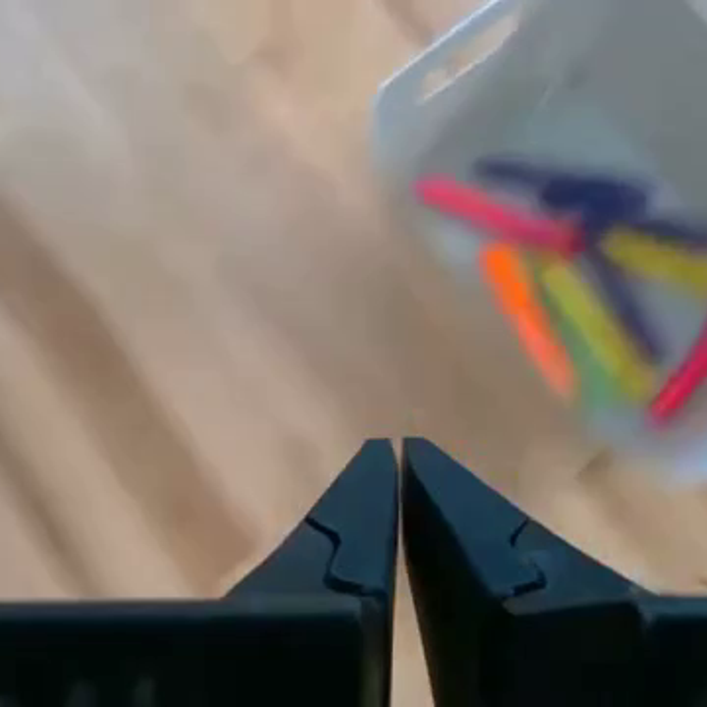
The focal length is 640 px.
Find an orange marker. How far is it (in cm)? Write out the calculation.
Location: (501, 266)
Edge pixels: (488, 244), (575, 393)
Size in pixels = √((575 − 488)² + (393 − 244)²) = 173 px
Actual size ≈ 8.3 cm
Depth = focal length × actual size / size in pixels = 640 × 8.3 / 173 = 30.7 cm
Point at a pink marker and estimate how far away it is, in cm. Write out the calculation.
Location: (458, 199)
Edge pixels: (417, 187), (577, 247)
Size in pixels = √((577 − 417)² + (247 − 187)²) = 171 px
Actual size ≈ 8.4 cm
Depth = focal length × actual size / size in pixels = 640 × 8.4 / 171 = 31.4 cm
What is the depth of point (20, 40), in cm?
35.4
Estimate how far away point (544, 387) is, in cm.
30.3
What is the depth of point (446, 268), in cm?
31.6
